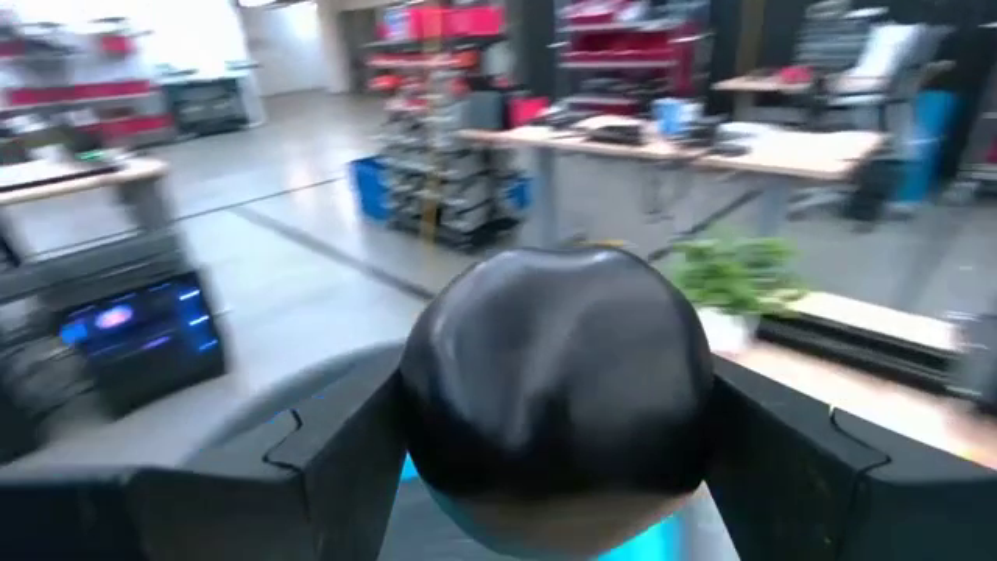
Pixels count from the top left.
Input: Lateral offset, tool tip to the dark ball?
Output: left 0.3 cm
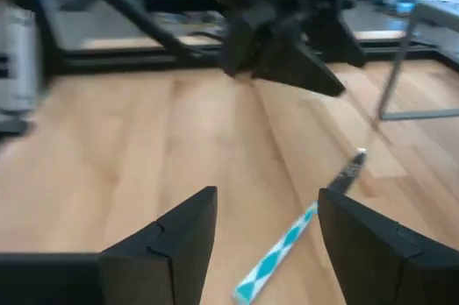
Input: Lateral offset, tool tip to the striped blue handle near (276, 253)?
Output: right 1.4 cm
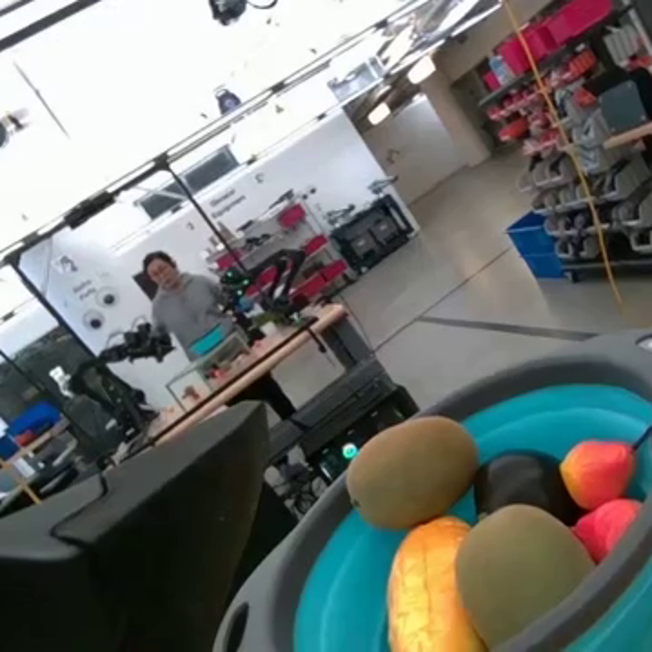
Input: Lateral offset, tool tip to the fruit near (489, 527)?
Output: right 2.0 cm
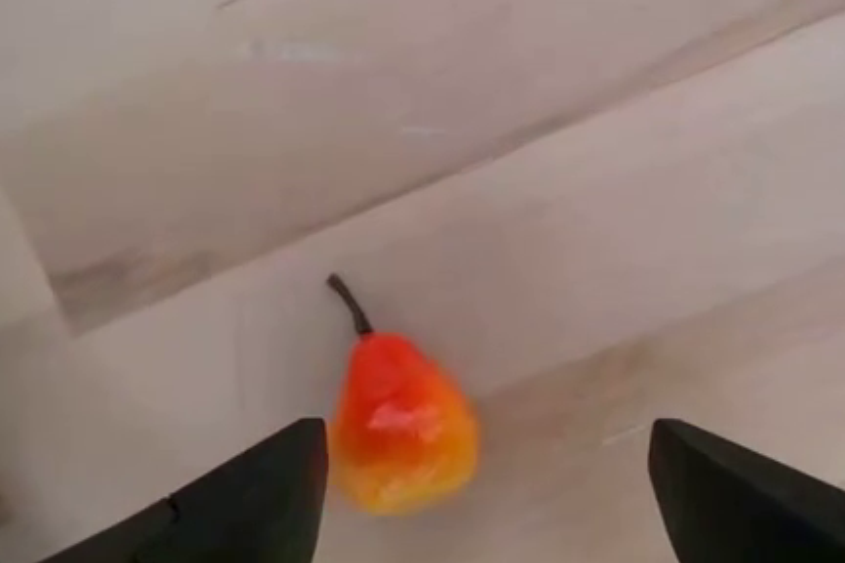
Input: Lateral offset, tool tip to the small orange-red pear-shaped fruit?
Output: left 1.7 cm
